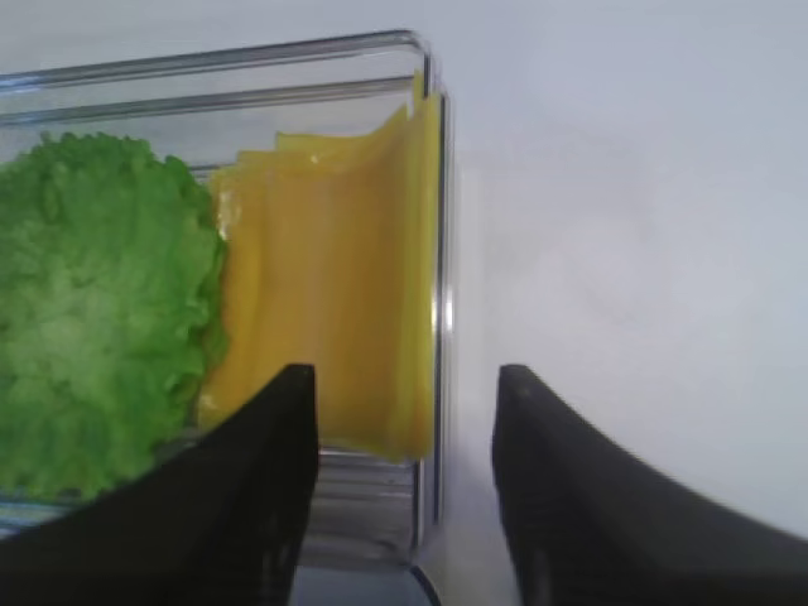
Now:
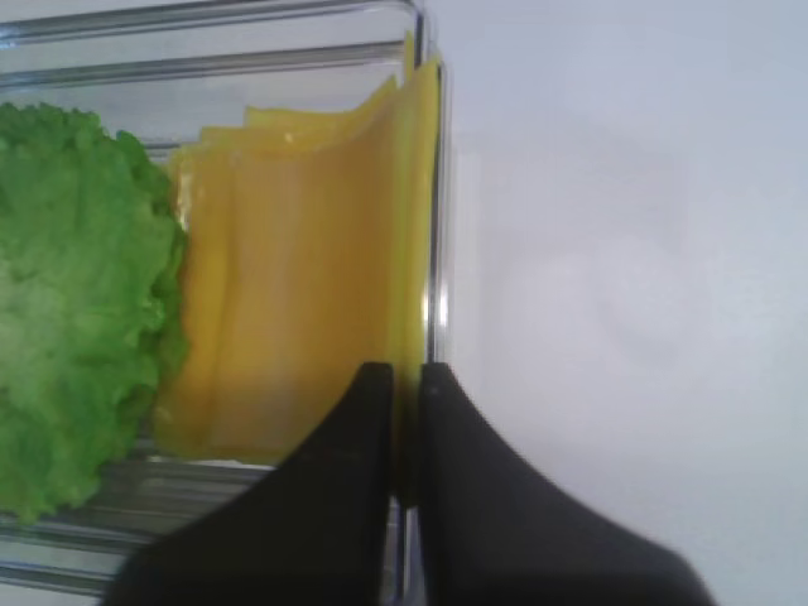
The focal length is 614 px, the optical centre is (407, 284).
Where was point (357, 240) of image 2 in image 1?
[376, 245]
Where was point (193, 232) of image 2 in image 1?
[232, 242]
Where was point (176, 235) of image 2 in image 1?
[218, 244]
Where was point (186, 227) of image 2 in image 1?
[225, 238]
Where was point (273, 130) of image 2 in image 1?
[301, 153]
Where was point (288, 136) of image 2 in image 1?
[314, 158]
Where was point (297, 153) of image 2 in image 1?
[322, 172]
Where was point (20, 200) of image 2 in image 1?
[80, 216]
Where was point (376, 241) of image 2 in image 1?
[392, 246]
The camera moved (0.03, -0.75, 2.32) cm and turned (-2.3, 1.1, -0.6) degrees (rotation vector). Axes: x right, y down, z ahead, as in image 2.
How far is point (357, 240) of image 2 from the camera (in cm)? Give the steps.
Same point in image 1: (376, 245)
Lens distortion: small
Without the rotation = (376, 245) rotated by (2.3, -1.1, 0.6) degrees = (365, 220)
Disparity in y = 220 - 240 = -20 px
Pixels from centre = 220 - 284 = -64 px
Depth = (focal length * move down - pixels from centre * move ahead) / disparity = (614 * (-0.75) - (-64) * 2.32) / (-20) = (-460.5 - (-148.48)) / (-20) = -312.02 / (-20) = 15.6 cm
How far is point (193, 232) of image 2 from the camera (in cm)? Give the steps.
Same point in image 1: (232, 242)
Lens distortion: small
Without the rotation = (232, 242) rotated by (2.3, -1.1, 0.6) degrees = (219, 215)
Disparity in x = 219 - 193 = 26 px
Pixels from centre = 219 - 407 = -188 px
Depth = (focal length * move right - pixels from centre * move ahead) / disparity = (614 * 0.03 - (-188) * 2.32) / 26 = (18.42 - (-436.16)) / 26 = 454.58 / 26 = 17.5 cm
